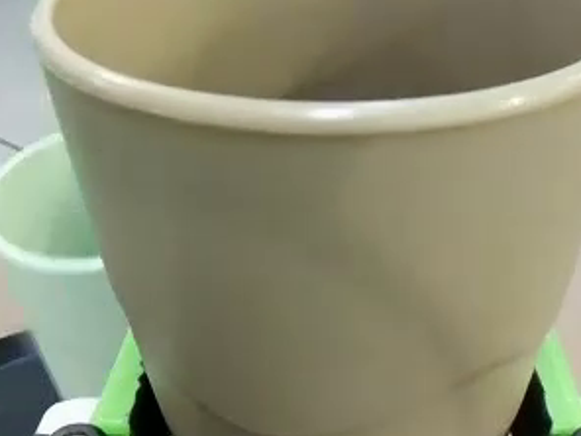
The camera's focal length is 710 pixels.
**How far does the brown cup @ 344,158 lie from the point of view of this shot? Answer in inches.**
Approx. 2.4 inches.

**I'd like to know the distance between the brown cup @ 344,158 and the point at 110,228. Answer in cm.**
Approx. 3.4 centimeters.

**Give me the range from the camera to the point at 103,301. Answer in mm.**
Approx. 229 millimeters.

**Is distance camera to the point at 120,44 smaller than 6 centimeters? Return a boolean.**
False

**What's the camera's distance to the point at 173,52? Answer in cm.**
Approx. 11.6 centimeters.

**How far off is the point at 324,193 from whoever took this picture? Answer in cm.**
Approx. 6.3 centimeters.

